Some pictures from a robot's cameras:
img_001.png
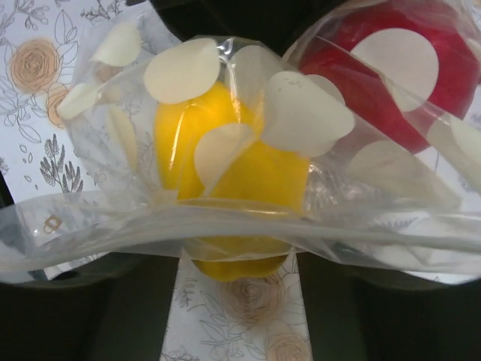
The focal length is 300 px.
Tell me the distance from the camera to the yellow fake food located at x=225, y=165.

10.5 cm.

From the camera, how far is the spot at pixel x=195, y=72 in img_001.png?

10.6 cm.

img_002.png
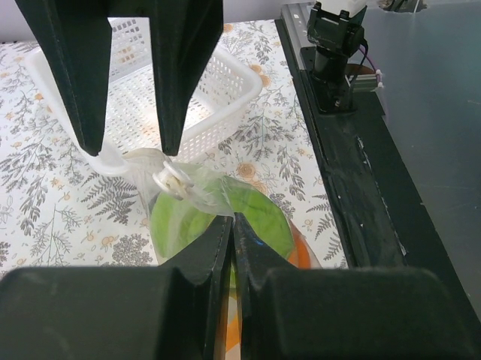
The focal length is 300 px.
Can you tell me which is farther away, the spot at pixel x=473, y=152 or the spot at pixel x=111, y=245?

The spot at pixel x=473, y=152.

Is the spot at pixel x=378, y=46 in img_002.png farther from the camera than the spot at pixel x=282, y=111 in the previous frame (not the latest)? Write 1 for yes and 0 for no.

1

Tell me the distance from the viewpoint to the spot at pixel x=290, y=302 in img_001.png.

17.3 cm.

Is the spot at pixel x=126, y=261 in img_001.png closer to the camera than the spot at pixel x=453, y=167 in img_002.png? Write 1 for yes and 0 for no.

1

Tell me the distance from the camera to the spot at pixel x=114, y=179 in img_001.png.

18.5 cm.

